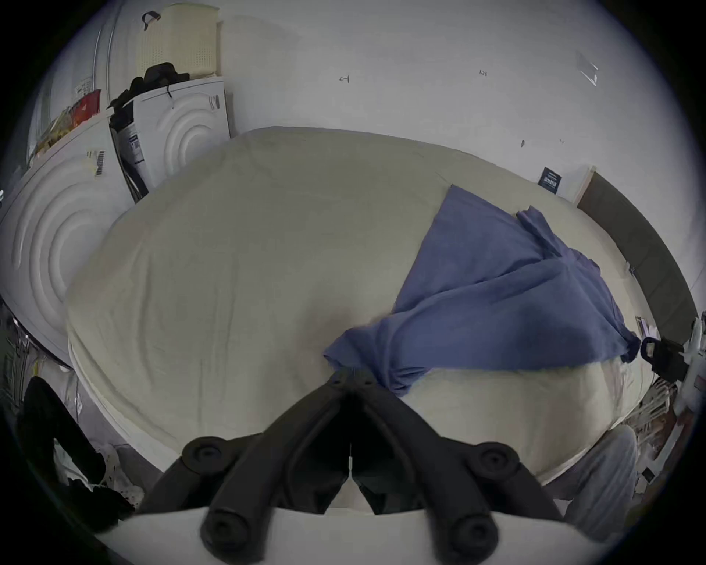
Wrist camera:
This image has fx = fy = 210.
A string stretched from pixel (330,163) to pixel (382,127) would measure 67.1 cm.
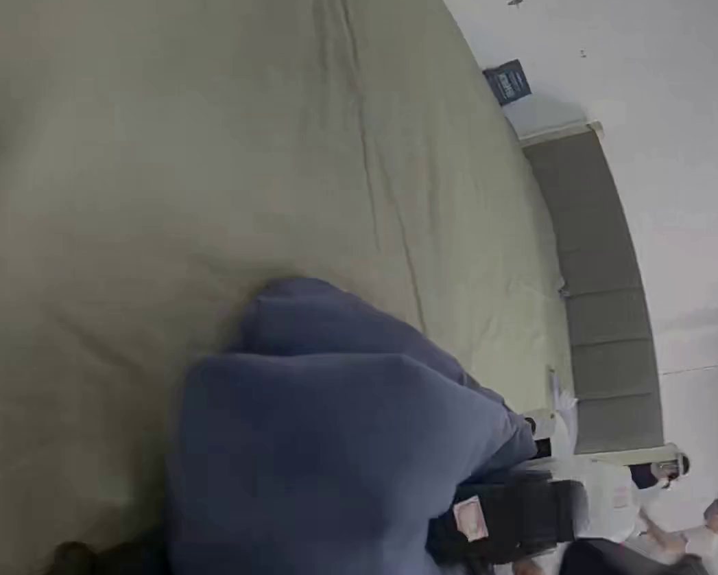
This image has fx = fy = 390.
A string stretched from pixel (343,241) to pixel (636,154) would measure 181.6 cm.
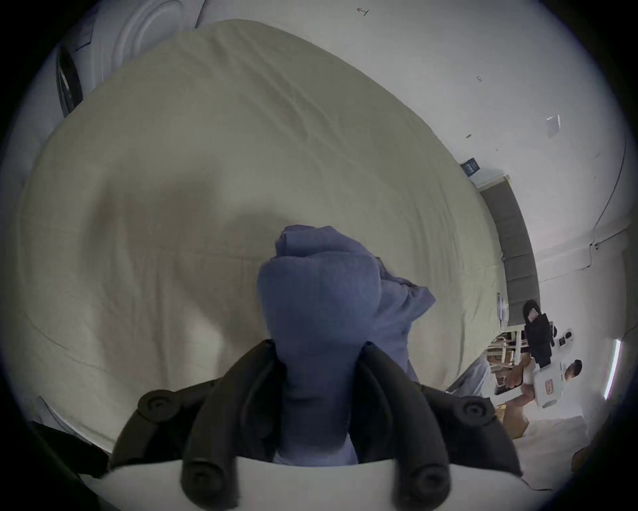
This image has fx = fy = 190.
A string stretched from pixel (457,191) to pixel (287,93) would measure 71.5 cm.
